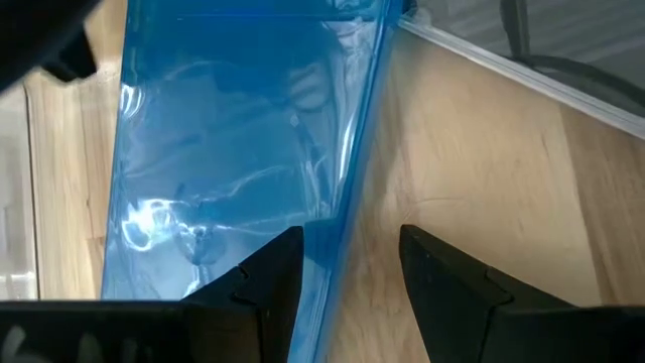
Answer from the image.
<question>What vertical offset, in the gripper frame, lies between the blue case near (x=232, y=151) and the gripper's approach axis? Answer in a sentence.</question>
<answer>Seen from the wrist camera, the blue case sits off the gripper axis vertically, at 0.8 in up.</answer>
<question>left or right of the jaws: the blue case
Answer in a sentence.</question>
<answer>From the hand's current position, the blue case is to the left.</answer>
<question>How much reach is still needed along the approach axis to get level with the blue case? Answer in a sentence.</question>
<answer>Along where the gripper points, the separation between its tips and the blue case is 1.5 in.</answer>
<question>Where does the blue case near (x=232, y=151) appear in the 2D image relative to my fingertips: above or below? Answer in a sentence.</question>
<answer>In the 2D image, the blue case near (x=232, y=151) is above the fingertips.</answer>
